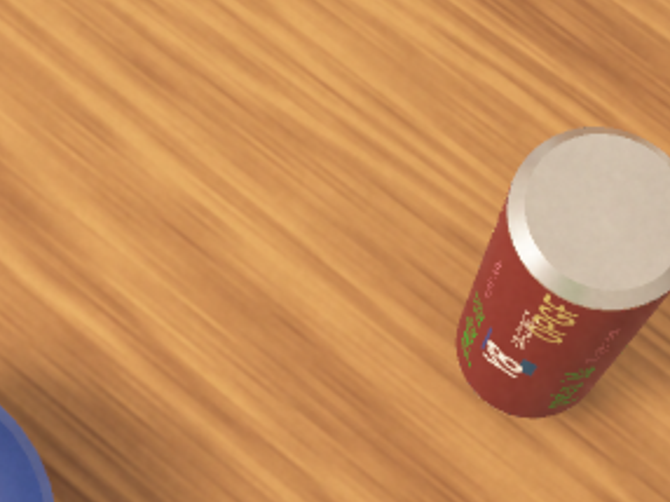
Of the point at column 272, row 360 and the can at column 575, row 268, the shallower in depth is the can at column 575, row 268.
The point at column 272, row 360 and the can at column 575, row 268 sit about 16 cm from each other.
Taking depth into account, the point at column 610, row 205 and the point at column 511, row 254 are 3 cm apart.
